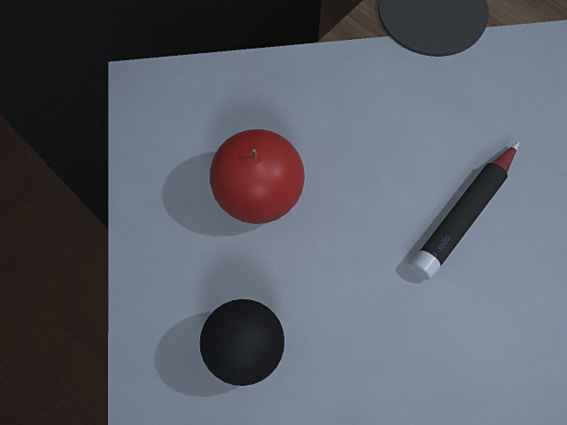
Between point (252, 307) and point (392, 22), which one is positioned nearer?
point (252, 307)

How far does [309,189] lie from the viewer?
441 millimetres

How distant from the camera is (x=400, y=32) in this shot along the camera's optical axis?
48.9 cm

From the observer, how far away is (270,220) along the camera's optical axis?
0.400 metres

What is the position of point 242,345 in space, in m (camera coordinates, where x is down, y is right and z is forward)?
(0.083, -0.026, 0.343)

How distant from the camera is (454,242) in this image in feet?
1.339

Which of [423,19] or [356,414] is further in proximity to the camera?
[423,19]

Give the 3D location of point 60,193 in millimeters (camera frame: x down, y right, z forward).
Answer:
(-47, -552, 1369)

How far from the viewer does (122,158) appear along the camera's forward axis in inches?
17.73

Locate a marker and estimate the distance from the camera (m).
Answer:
(462,215), 0.412 m

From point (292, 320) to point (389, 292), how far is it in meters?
0.075

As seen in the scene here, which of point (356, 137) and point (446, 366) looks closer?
point (446, 366)

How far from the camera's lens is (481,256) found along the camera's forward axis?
42.1 centimetres

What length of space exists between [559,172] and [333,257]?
0.648ft

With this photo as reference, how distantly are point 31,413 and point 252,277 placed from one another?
1.009 m

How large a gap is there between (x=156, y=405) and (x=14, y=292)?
104.7cm

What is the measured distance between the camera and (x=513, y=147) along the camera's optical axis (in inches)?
17.31

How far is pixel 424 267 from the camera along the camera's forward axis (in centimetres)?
39.8
